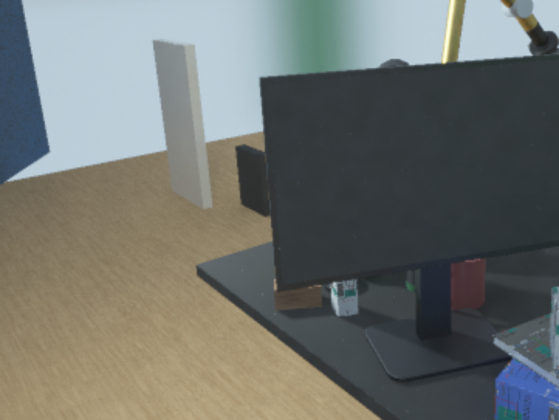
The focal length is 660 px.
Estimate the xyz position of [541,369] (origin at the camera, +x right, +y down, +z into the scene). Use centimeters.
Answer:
(35.3, 21.5, 86.7)

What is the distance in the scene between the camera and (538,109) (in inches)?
39.30

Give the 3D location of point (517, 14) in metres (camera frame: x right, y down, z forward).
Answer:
(0.591, -0.485, 1.570)

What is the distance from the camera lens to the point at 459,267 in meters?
1.19

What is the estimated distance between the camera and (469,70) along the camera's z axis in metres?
0.96

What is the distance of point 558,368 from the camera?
2.804 feet

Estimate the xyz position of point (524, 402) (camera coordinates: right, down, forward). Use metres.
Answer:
(0.323, 0.254, 0.854)

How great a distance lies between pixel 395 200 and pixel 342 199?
0.278 ft

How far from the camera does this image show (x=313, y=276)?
40.43 inches

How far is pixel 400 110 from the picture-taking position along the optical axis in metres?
0.96

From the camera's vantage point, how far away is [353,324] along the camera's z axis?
120.4cm

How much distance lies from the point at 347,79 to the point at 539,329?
463 millimetres

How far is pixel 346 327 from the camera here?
119.7cm

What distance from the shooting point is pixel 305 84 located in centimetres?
92.6
